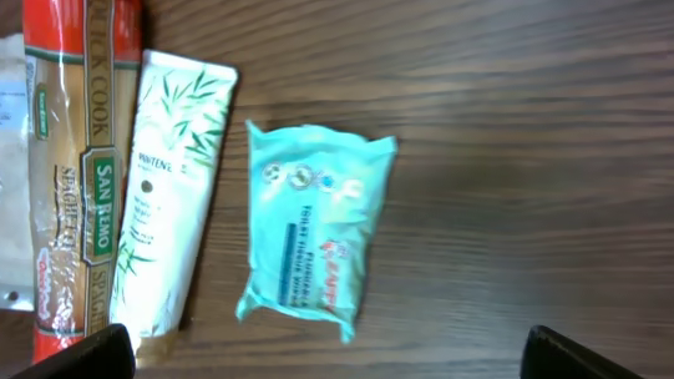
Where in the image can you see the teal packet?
(310, 233)

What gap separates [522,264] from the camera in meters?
0.225

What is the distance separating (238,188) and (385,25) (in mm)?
138

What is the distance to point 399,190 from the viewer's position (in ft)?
0.784

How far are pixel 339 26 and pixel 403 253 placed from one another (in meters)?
0.138

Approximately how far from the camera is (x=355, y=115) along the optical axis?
238 mm

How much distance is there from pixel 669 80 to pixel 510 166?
77mm

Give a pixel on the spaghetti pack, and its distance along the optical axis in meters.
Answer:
(74,165), 0.241 meters

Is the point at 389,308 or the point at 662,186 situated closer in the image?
the point at 662,186

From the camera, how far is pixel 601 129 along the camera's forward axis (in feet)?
0.661

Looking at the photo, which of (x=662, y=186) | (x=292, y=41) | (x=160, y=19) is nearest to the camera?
(x=662, y=186)

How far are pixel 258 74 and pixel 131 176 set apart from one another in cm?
10.8

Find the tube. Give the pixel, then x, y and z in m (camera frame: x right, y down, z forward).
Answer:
(167,190), at (-0.109, 0.000, 0.256)

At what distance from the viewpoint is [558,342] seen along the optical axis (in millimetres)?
82

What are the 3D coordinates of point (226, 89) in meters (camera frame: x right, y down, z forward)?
(-0.068, -0.062, 0.248)

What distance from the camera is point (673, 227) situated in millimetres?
200

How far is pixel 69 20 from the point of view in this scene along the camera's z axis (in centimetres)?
21.7

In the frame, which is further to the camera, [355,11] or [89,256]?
[89,256]

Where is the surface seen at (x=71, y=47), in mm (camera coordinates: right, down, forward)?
(-149, -79, 222)

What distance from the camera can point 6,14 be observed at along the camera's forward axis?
1.010 ft
